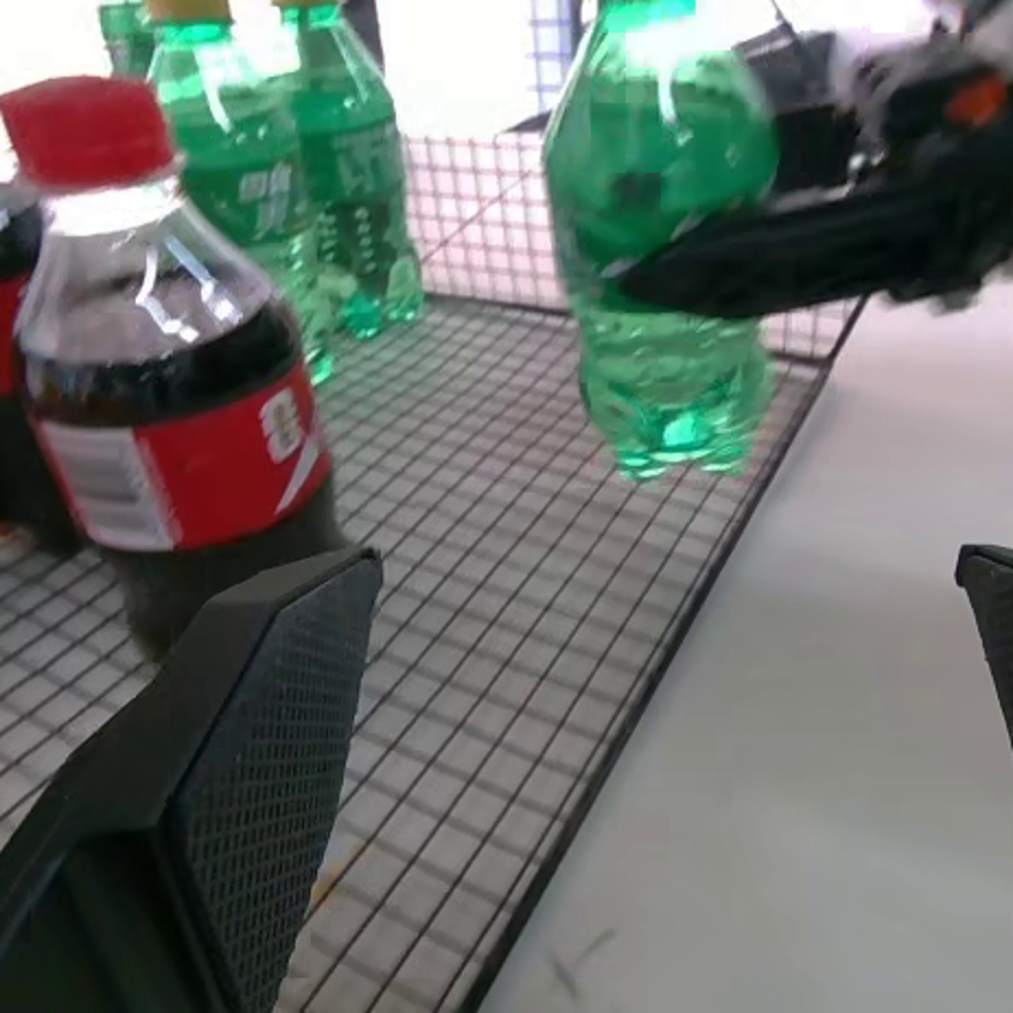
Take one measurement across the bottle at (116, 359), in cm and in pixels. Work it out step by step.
Physical size ≈ 5.6 cm
Endpoints: (28, 397), (275, 291)
Size in pixels = √((275 − 28)² + (397 − 291)²) = 269 px
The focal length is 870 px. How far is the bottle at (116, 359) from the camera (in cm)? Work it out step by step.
Depth = focal length × physical size / size in pixels = 870 × 5.6 / 269 = 18.1 cm
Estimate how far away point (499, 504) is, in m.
0.311
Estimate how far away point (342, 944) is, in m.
0.187
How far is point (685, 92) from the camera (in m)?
0.201
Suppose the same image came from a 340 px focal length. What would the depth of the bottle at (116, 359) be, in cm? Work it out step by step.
Depth = focal length × physical size / size in pixels = 340 × 5.6 / 269 = 7.1 cm
